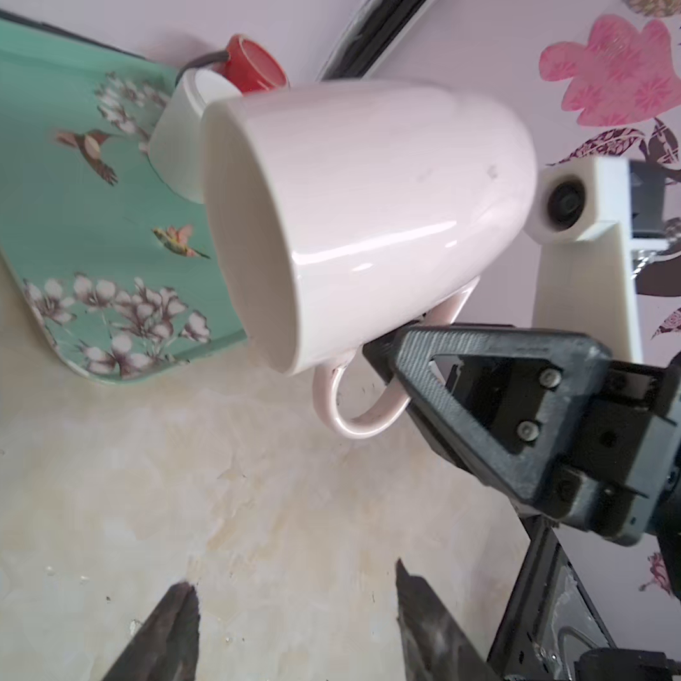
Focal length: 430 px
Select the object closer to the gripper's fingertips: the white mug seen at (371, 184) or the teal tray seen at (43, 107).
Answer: The white mug.
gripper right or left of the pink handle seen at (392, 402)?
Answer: Left.
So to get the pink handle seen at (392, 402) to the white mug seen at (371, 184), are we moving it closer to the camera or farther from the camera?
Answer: Closer.
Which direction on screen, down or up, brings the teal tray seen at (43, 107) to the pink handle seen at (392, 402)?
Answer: Down.
